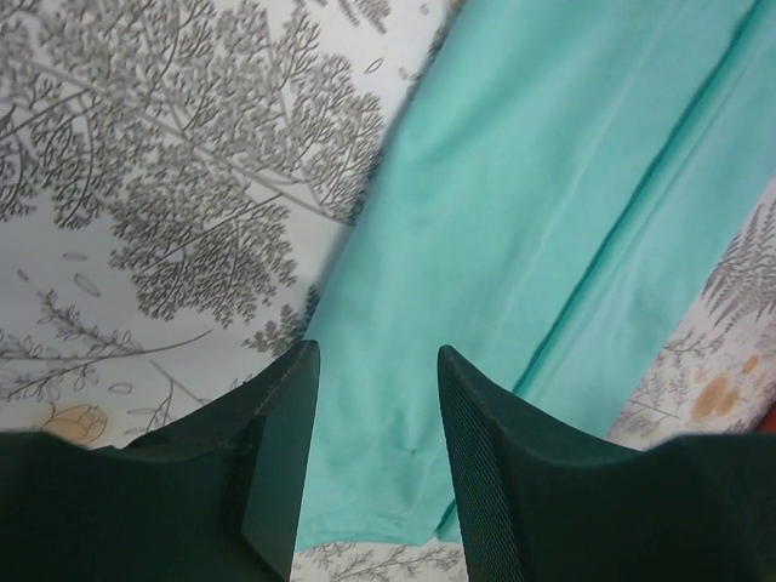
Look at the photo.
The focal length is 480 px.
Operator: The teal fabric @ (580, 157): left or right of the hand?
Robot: I'm going with right.
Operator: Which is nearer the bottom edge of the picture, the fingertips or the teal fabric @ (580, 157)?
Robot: The fingertips are closer to the bottom edge than the teal fabric @ (580, 157).
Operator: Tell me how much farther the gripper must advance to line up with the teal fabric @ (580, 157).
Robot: That'd be 111 millimetres.
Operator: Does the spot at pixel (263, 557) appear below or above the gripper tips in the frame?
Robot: In the frame, the spot at pixel (263, 557) is below the gripper tips.
